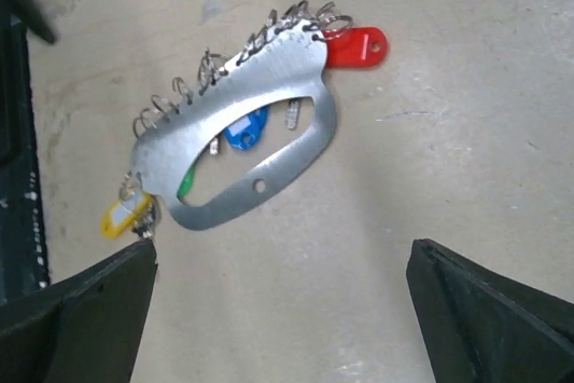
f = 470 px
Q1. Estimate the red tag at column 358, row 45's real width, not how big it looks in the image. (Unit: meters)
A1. 0.023 m

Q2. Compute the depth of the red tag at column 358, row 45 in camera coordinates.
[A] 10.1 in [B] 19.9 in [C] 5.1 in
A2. [A] 10.1 in

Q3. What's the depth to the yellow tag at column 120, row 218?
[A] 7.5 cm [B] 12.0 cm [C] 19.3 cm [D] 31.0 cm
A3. [D] 31.0 cm

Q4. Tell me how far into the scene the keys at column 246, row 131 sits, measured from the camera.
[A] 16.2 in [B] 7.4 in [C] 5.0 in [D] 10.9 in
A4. [D] 10.9 in

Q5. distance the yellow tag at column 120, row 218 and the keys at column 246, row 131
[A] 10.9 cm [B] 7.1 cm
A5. [A] 10.9 cm

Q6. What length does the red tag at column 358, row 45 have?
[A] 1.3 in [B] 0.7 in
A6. [A] 1.3 in

